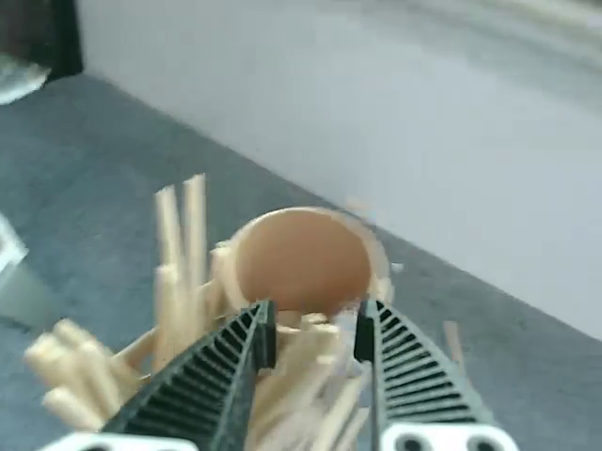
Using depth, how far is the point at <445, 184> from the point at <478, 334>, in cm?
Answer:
15.5 centimetres.
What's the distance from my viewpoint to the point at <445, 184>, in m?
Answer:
0.447 metres.
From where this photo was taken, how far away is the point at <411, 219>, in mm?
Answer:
490 millimetres.
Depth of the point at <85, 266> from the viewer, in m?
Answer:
0.399 metres.
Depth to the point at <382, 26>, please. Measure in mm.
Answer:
400 millimetres.
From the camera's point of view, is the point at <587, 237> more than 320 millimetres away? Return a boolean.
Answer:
True
